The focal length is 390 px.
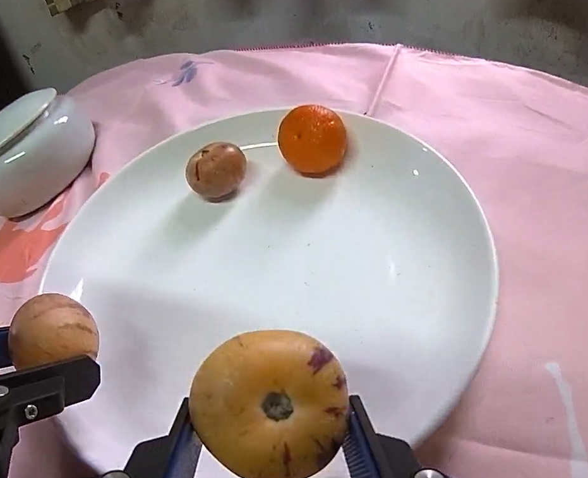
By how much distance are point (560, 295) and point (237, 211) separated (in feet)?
0.66

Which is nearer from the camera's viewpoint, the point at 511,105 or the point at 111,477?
the point at 111,477

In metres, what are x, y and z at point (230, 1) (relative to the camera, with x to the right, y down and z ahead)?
(-0.136, -0.566, 0.783)

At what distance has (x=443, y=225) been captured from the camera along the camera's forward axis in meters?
0.20

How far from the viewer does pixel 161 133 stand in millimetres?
318

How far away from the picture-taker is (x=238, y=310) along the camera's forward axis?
0.655ft

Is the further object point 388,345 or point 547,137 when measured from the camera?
point 547,137

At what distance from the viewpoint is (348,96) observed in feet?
1.01

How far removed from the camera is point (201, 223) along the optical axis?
0.811 ft

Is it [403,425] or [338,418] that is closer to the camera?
[338,418]

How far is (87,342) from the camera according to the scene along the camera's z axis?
13.6 centimetres

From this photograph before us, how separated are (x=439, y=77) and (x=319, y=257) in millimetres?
224

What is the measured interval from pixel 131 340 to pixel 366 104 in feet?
0.80

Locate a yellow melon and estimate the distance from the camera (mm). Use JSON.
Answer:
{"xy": [268, 405], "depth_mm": 94}

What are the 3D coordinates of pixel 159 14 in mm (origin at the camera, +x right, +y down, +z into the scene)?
(-327, -595, 838)

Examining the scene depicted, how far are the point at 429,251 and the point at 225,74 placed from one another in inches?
11.60

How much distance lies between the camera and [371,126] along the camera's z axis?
0.25m

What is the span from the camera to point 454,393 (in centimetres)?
12.7
